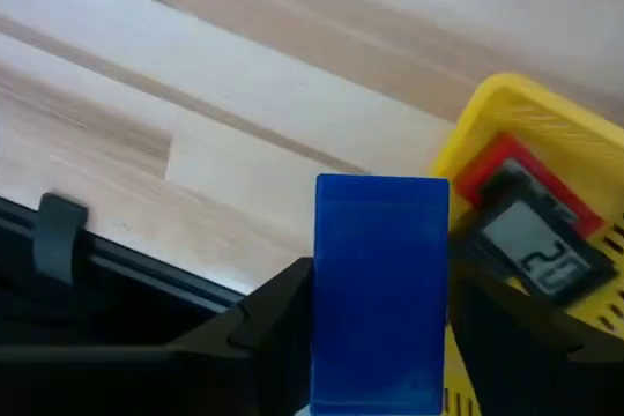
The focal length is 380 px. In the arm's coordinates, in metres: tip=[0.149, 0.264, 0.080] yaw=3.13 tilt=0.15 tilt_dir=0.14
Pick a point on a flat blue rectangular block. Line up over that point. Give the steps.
Flat blue rectangular block: pixel (379, 288)
Going straight down, the gripper lands at: (382, 273)
Gap right in the picture ≈ 0.000 m
Gap up in the picture ≈ 0.006 m (measured in the arm's xy plane; from this camera angle, the point appears below the landing spot)
Picture right, in the arm's axes = (cos(yaw), sin(yaw)) = (cos(3.13), sin(3.13)) = (-1.000, 0.012)
Picture up, in the arm's axes = (-sin(yaw), cos(yaw)) = (-0.012, -1.000)
Move = gap right × picture right + gap up × picture up = 0.000 × (-1.000, 0.012) + 0.006 × (-0.012, -1.000) = (0.000, -0.006) m
New position = tip + move = (0.149, 0.264) + (0.000, -0.006) = (0.149, 0.258) m
Length of the move = √(0.000² + (-0.006)²) = 0.006 m
Lined up to begin with (within 0.02 m)? 0.006 < 0.02, so yes
